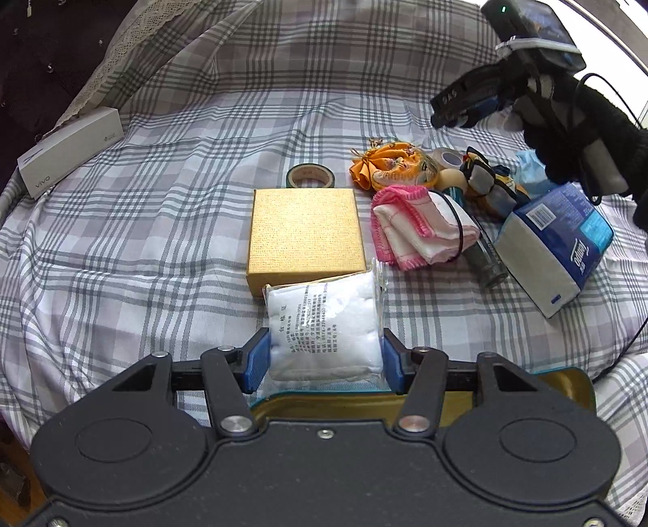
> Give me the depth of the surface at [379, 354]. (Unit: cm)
It's roughly 12.5 cm from the lens.
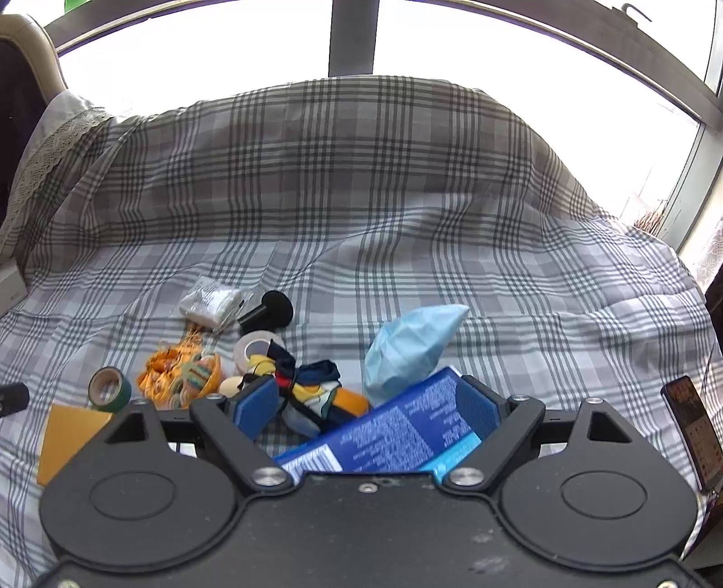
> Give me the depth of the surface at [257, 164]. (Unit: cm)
It's roughly 40.8 cm from the lens.
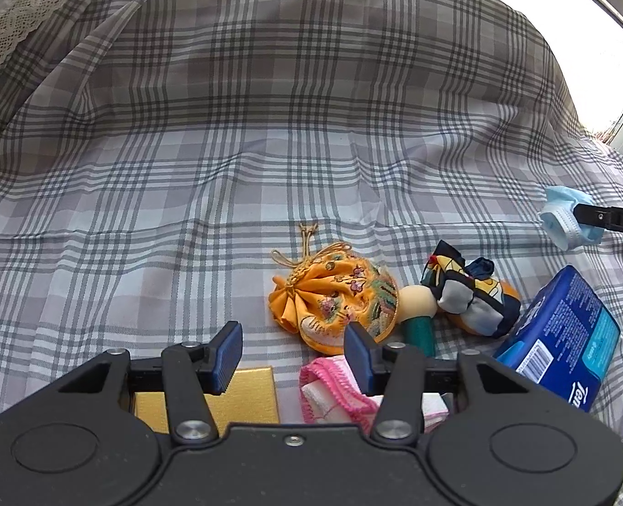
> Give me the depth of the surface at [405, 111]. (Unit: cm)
It's roughly 40.8 cm from the lens.
